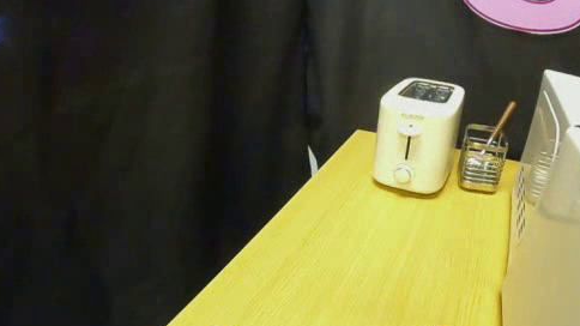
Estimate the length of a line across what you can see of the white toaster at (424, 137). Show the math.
True span ≈ 13.1 cm
Edge pixels: (377, 130), (455, 142)
Span in pixels = √((455 - 377)² + (142 - 130)²) = 79 px
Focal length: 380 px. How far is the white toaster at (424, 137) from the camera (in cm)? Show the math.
Depth = focal length × true span / span in pixels = 380 × 13.1 / 79 = 63.0 cm
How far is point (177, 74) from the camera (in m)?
0.516
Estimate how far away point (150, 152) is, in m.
0.512
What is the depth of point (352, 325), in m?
0.384
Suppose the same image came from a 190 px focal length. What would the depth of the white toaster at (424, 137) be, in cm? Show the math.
Depth = focal length × true span / span in pixels = 190 × 13.1 / 79 = 31.5 cm
